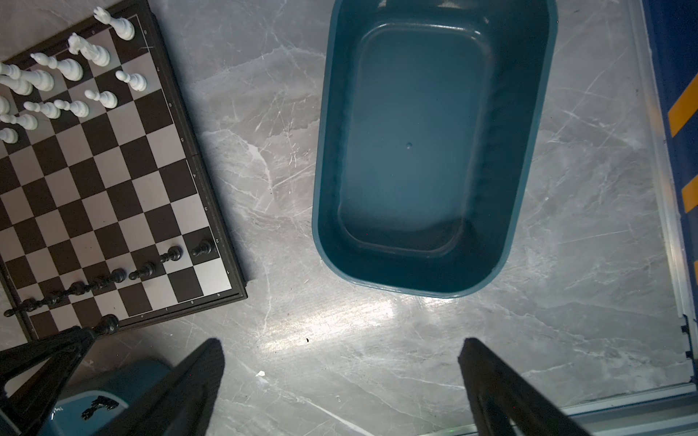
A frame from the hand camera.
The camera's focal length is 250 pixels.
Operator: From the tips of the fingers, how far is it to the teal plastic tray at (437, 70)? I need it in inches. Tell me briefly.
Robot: About 10.0 in.
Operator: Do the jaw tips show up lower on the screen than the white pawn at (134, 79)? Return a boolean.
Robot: True.
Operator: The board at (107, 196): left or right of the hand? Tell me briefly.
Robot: Looks like left.
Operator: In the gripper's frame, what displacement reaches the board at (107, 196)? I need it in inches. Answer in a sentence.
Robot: The hand-frame displacement from the fingertips to the board at (107, 196) is 10.4 in left, 1.0 in down and 7.9 in forward.
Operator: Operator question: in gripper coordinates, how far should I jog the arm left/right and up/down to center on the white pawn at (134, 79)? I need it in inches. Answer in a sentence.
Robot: To line the gripper up with the white pawn at (134, 79) in its own frame, it should move 8.2 in left and 3.4 in up.
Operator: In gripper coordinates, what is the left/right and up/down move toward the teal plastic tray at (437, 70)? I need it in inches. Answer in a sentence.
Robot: The gripper should go 3.9 in right and 3.7 in up.
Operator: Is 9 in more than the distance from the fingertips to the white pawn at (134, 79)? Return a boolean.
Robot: False
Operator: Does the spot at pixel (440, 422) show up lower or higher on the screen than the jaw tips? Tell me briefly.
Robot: The spot at pixel (440, 422) is lower in the frame.
